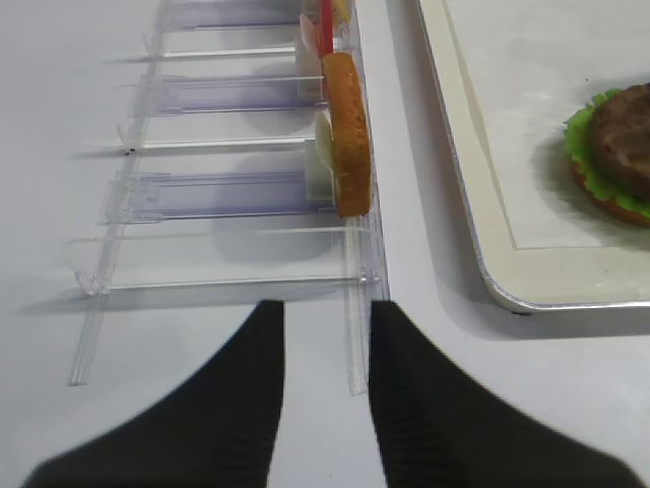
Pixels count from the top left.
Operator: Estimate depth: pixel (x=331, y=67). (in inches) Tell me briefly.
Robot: Looking through the camera, pixel (x=331, y=67) is about 10.8 inches away.
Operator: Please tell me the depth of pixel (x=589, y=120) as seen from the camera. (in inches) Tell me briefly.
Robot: The camera sees pixel (x=589, y=120) at a depth of 13.3 inches.
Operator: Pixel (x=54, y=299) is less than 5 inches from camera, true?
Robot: No
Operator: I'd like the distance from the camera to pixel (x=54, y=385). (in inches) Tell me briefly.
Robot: The range from the camera to pixel (x=54, y=385) is 11.3 inches.
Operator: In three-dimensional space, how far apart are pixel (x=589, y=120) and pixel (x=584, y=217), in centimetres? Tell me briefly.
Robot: The direct distance between pixel (x=589, y=120) and pixel (x=584, y=217) works out to 6.5 centimetres.
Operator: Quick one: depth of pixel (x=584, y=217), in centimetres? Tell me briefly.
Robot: Pixel (x=584, y=217) lies at roughly 33.3 centimetres from the camera.
